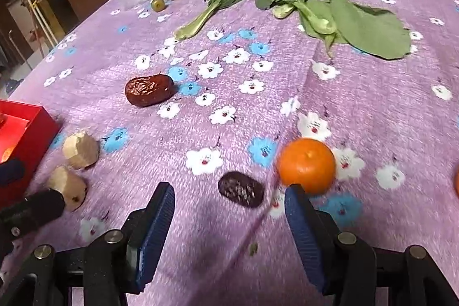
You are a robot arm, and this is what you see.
To close the gap between the bigger date at <148, 90> and the small dark date at <240, 188> by moving only the small dark date at <240, 188>, which way should the arm slide it in the image, right or left? Return JSON.
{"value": "left"}
Which way, left or right, should you tell someone standing in front of the camera and facing it to turn so the bigger date at <148, 90> is straight ahead? Return JSON.
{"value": "right"}
With only the camera's flash lighting them and equally reflective surfaces, which should I tell someone will look dimmer, the small dark date at <240, 188> or the bigger date at <148, 90>? Return JSON.
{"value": "the bigger date"}
Suppose you tipped the photo onto its side so its top edge faced right. Which of the bigger date at <148, 90> or the small dark date at <240, 188> would sit nearer the right edge? Return JSON.
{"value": "the bigger date"}
